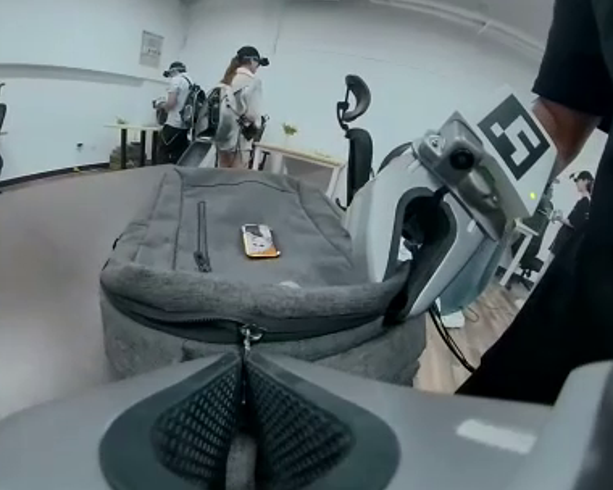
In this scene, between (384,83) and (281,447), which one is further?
(384,83)

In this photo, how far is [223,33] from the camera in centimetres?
282.5

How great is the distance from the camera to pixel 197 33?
2866 millimetres

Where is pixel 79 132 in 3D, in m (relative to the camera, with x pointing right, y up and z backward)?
(-2.826, 1.494, -2.077)

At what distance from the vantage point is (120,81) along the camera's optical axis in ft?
7.56

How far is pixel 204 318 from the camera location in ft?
0.40

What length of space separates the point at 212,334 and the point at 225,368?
0.04 m

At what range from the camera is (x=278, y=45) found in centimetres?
281.2

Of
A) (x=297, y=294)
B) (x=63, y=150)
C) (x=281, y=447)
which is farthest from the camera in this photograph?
(x=63, y=150)

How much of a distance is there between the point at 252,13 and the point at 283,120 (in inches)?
69.51

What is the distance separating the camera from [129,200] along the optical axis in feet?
1.33

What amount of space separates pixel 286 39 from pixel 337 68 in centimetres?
84.6

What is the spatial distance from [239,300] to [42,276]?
0.26 m

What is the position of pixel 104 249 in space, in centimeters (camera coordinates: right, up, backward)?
(-26.9, -0.7, -25.5)

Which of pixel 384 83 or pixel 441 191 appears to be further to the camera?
pixel 384 83

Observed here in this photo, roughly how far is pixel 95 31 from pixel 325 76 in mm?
3002

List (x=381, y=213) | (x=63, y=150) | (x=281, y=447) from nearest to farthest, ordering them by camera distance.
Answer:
(x=281, y=447) → (x=381, y=213) → (x=63, y=150)

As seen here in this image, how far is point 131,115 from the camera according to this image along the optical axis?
2.74 metres

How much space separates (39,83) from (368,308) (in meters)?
3.56

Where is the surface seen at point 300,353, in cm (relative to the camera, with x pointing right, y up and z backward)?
(-0.1, -6.1, -13.4)

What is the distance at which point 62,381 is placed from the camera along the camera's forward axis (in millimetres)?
107

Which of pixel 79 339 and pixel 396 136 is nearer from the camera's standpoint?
pixel 79 339

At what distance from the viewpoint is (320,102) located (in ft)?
9.76
